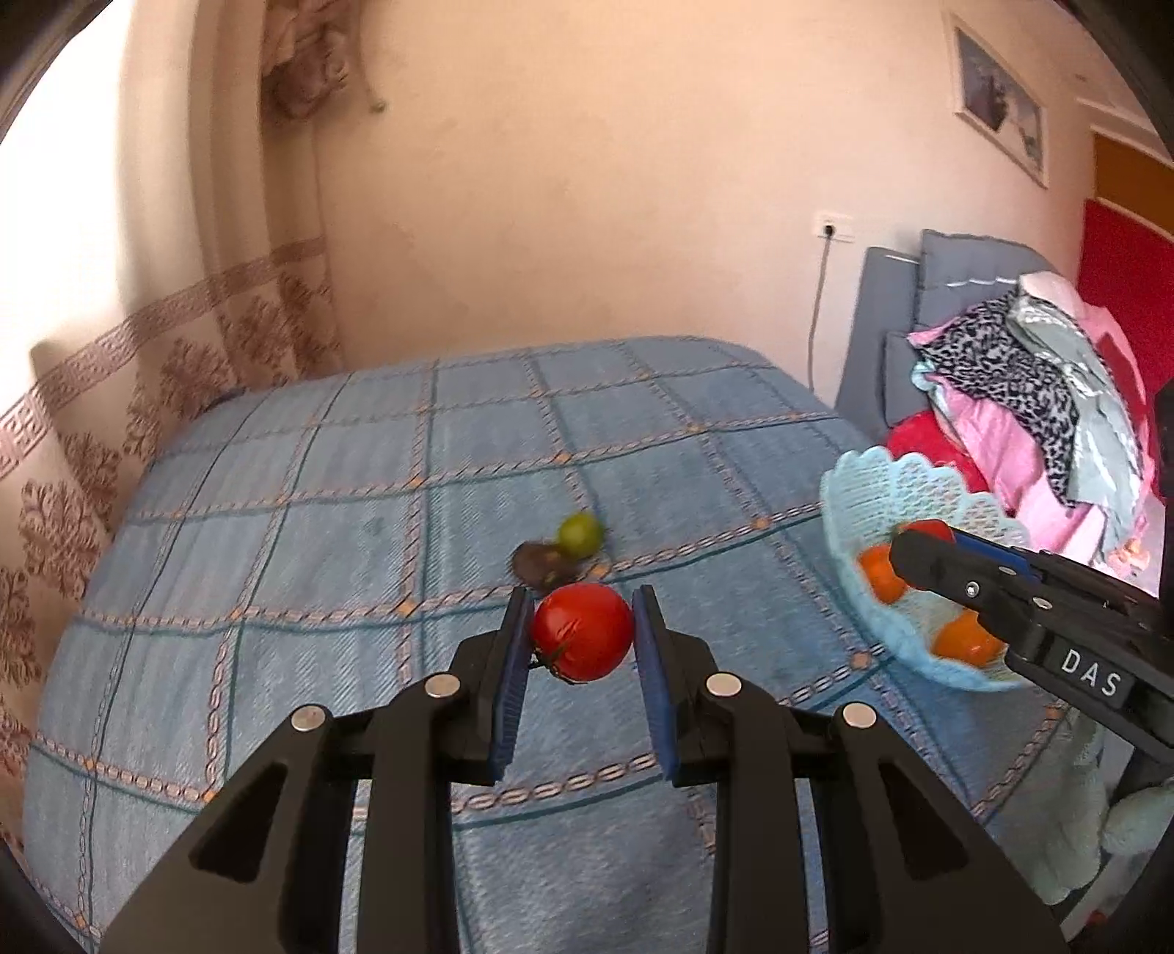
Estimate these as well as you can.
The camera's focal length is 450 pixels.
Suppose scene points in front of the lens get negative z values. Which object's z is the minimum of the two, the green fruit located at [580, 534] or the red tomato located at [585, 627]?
The green fruit.
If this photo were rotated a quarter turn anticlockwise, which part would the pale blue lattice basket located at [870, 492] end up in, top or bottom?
Top.
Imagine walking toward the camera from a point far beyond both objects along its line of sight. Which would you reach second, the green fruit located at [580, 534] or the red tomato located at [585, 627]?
The red tomato.
